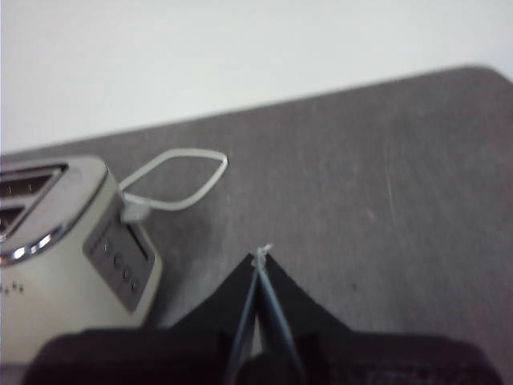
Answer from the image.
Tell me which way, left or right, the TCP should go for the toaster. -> Left
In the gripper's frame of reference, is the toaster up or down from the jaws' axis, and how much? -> Down 0.104 m
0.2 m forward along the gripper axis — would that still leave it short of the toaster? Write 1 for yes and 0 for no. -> 0
